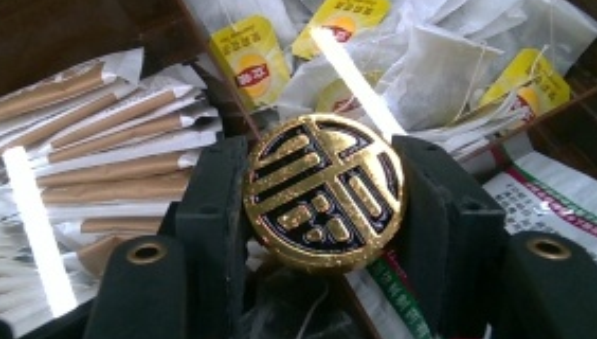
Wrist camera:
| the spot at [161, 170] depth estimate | 135 mm |
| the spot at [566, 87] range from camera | 170 mm |
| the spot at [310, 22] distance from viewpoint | 166 mm |
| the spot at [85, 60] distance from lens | 179 mm |
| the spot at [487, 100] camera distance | 154 mm |
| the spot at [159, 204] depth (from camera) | 125 mm |
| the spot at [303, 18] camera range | 173 mm |
